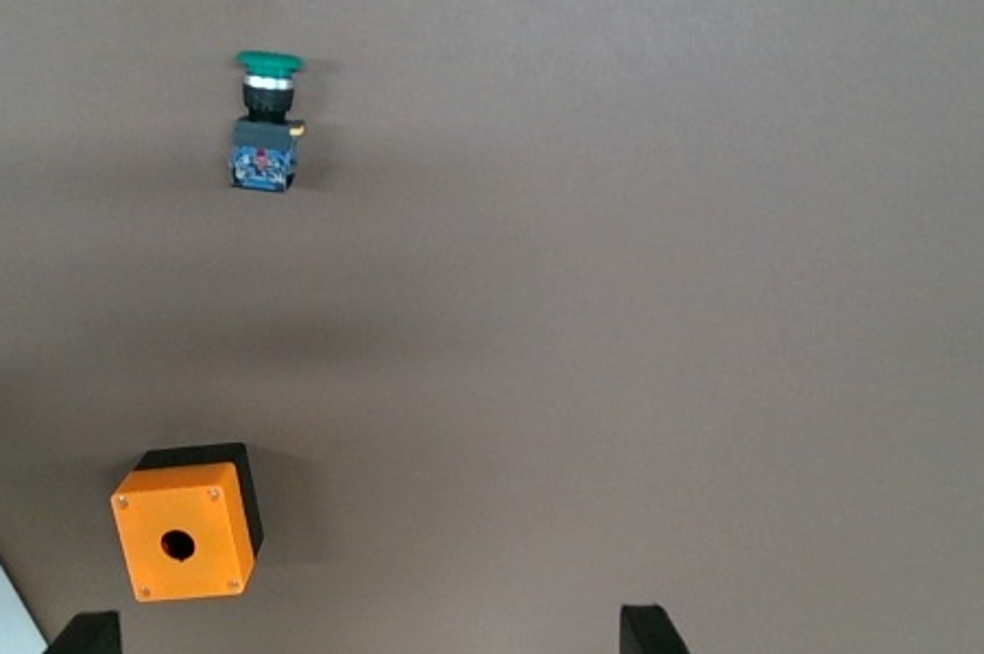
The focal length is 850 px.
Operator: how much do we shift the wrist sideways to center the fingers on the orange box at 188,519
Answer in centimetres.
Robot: Left 13.5 centimetres.
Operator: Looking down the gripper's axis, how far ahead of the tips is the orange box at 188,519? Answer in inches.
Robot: Approximately 13.9 inches.
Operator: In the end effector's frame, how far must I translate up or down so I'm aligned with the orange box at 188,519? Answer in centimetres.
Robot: Down 10.9 centimetres.
